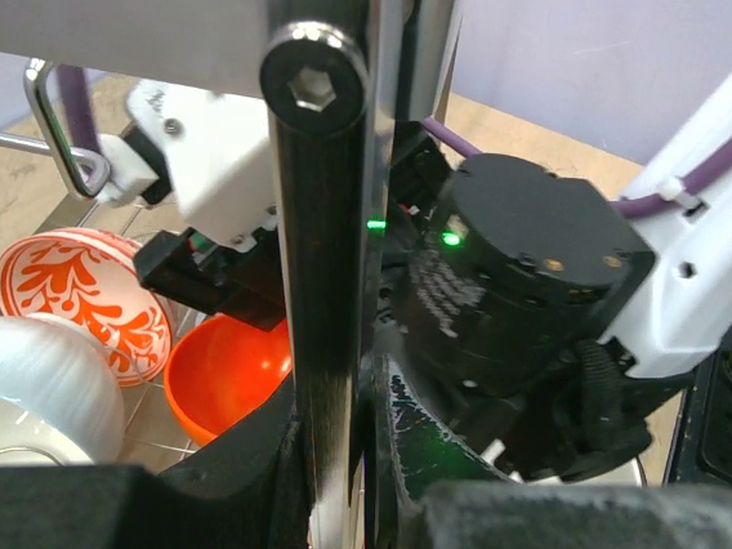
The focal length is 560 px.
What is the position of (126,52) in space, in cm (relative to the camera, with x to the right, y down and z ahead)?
(-2.9, -2.7, 6.6)

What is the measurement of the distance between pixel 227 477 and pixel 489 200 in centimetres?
10.7

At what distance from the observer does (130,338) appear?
0.381m

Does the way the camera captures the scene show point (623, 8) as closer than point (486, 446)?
No

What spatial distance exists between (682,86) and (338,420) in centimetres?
64.9

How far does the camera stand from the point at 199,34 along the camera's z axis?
0.204 ft

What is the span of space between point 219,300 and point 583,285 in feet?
0.592

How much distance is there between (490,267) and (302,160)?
91 mm

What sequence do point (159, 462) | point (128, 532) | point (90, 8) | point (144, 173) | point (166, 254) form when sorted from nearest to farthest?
1. point (128, 532)
2. point (90, 8)
3. point (144, 173)
4. point (166, 254)
5. point (159, 462)

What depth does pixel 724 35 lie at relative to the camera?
54.1 centimetres

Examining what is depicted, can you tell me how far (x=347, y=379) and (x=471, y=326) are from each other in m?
0.078

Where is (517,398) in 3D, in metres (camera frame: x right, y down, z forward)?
(0.053, 0.043, 0.190)

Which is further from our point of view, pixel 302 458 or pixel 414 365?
pixel 414 365

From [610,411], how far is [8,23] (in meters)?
0.204

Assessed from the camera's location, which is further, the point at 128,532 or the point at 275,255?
the point at 275,255

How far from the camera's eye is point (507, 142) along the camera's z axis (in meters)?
0.649

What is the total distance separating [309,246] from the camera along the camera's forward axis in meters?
0.072

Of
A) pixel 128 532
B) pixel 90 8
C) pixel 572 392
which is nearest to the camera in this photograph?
pixel 128 532

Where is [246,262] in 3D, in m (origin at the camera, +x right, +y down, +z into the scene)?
(-0.050, -0.005, 0.235)

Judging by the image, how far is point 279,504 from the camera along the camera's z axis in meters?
0.071

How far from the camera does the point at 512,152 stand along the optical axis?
2.079 feet

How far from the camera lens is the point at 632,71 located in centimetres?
60.9

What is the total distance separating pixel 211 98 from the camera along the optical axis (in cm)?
17.7
